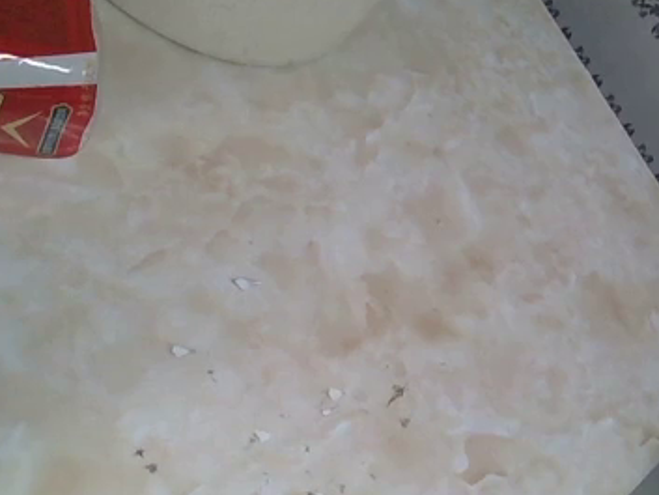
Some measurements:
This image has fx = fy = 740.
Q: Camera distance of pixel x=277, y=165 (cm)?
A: Its depth is about 42.2 centimeters.
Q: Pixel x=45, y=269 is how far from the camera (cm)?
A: I'd estimate 32.5 centimeters.
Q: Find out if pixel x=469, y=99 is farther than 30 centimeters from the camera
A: Yes
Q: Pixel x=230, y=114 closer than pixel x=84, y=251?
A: No
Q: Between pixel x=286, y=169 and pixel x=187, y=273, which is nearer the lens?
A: Pixel x=187, y=273 is the nearer one.
